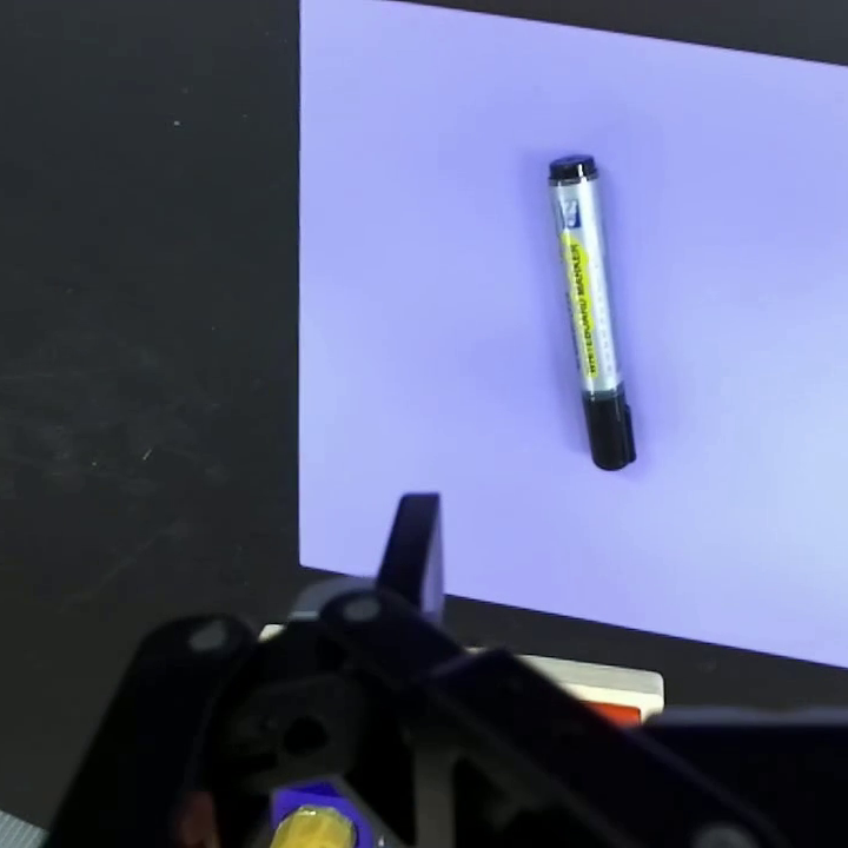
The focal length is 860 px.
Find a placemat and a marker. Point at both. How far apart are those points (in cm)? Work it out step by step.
Placemat: pixel (820, 295), depth ~ 33.4 cm
Marker: pixel (591, 310), depth ~ 33.2 cm
Offset across the image ~ 8.9 cm
Depth offset = 33.4 - 33.2 = 0.2 cm
Total distance = sqrt(offset across the image**2 + depth offset**2) = sqrt(8.9**2 + 0.2**2) = 8.9 cm
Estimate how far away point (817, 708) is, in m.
0.434
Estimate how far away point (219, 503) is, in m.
0.424
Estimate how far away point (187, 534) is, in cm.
43.7
